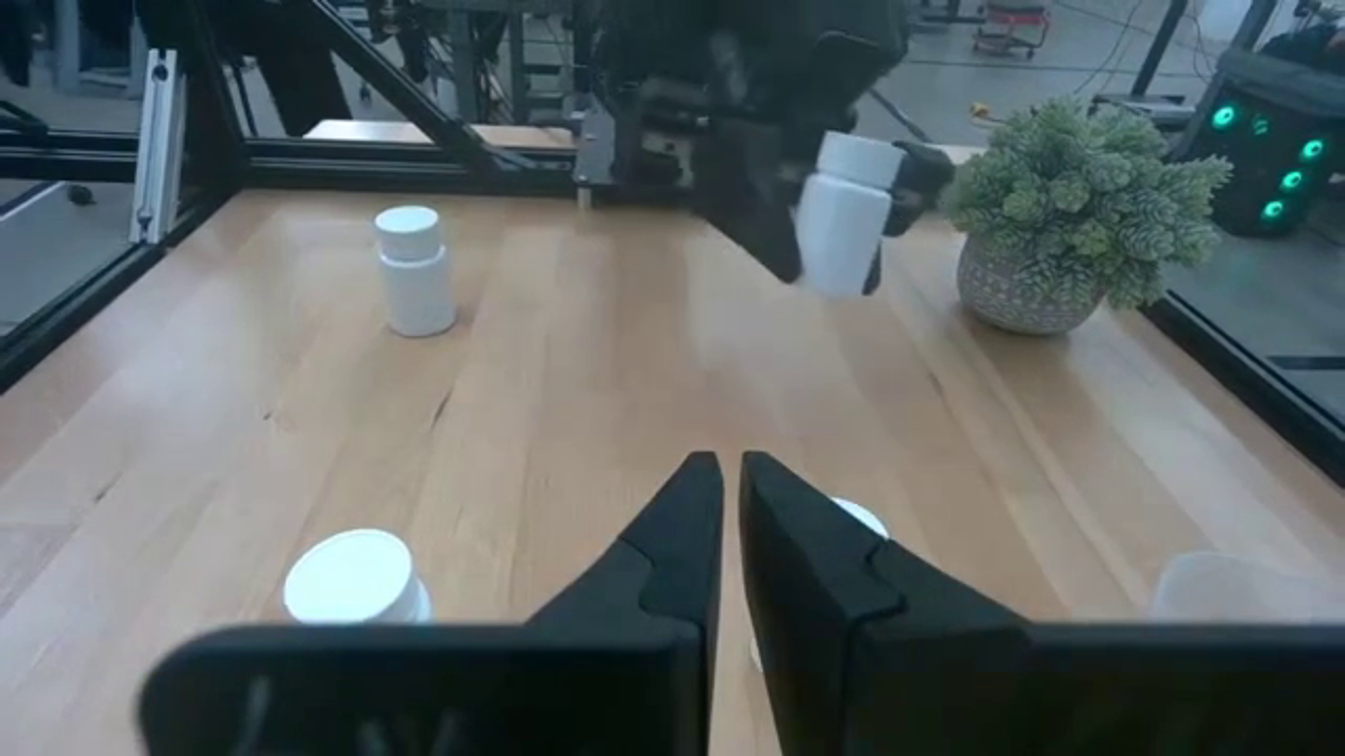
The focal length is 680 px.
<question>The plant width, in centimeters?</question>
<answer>roughly 13.2 cm</answer>
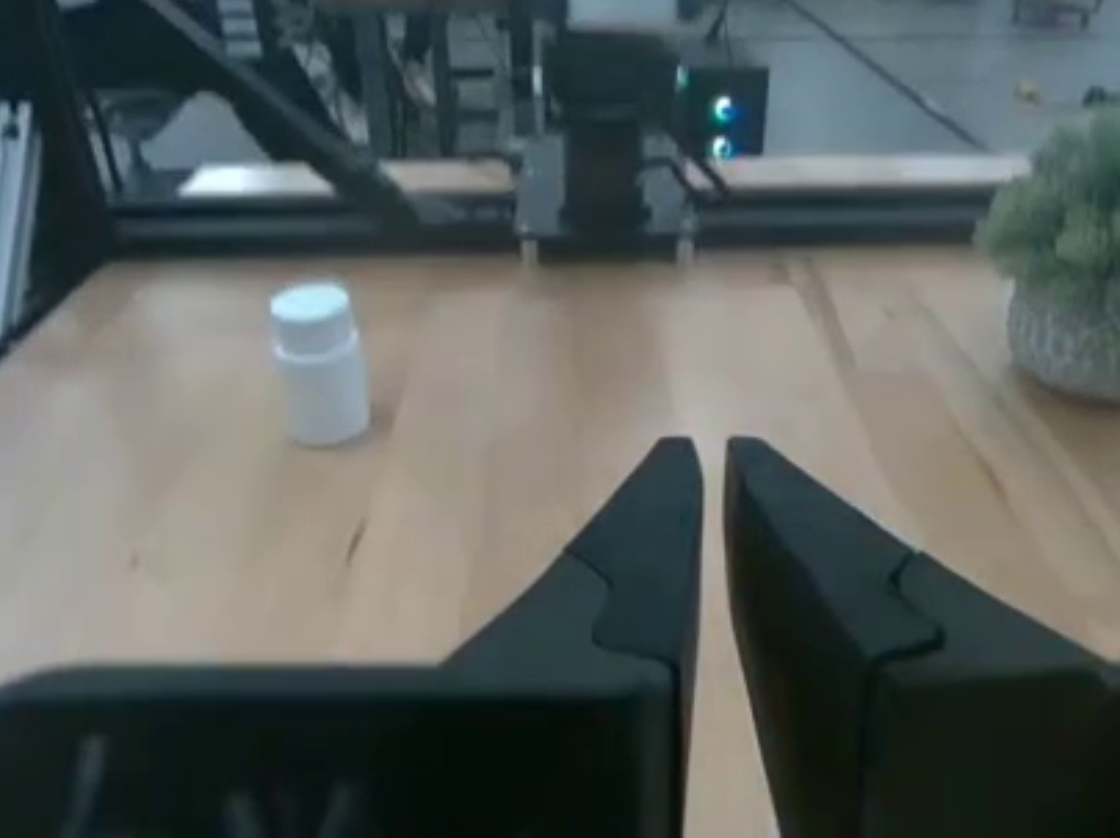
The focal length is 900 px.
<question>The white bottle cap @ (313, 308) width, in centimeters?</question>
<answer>roughly 3.5 cm</answer>
